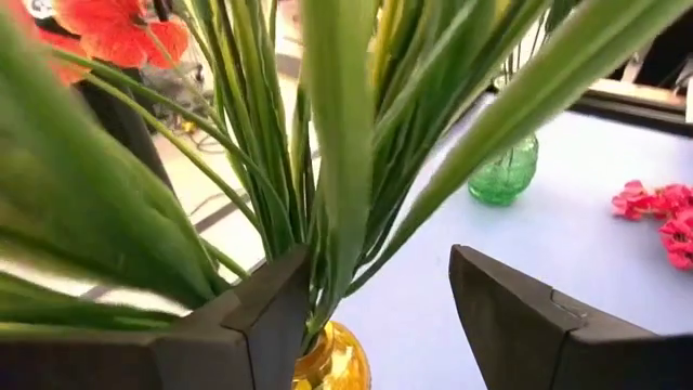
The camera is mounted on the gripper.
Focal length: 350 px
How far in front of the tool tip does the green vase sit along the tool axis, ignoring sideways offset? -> around 26.4 cm
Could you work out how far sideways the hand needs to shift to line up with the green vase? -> right by 15.0 cm
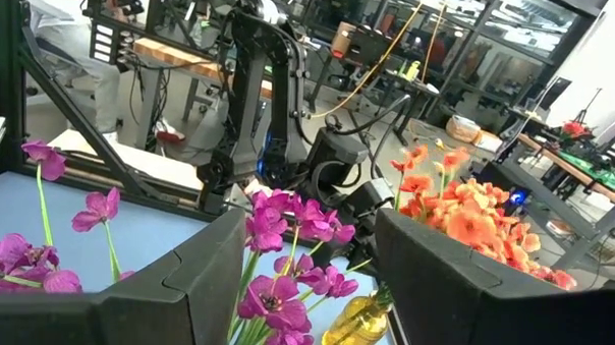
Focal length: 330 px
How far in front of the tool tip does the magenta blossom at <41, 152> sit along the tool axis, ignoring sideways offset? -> around 12.6 cm
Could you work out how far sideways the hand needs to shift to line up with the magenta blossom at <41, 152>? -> left by 18.5 cm
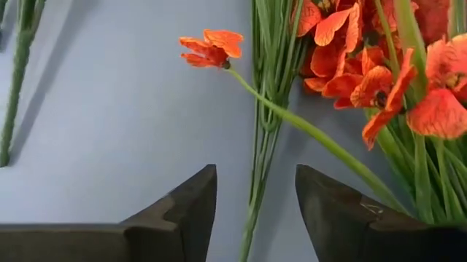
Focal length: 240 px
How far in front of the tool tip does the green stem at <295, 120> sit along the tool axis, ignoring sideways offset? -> around 1.7 cm
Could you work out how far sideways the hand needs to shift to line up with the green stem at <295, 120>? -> right by 2.0 cm
